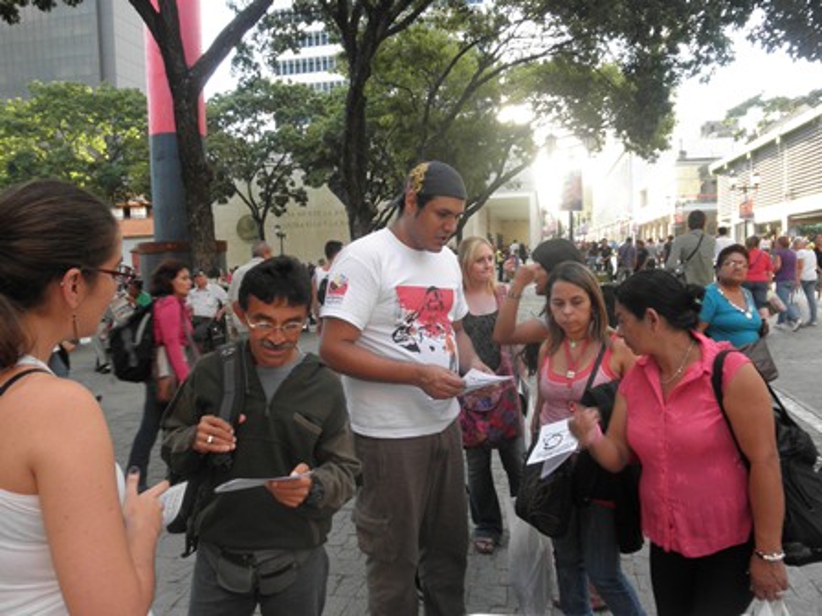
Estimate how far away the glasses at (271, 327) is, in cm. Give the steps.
Edge pixels: (247, 326), (304, 327)
Physical size ≈ 14.3 cm
Apparent size = √((304 - 247)² + (327 - 326)²) = 57 px
Focal length ≈ 670 px
Depth = focal length × physical size / apparent size = 670 × 14.3 / 57 = 168.1 cm
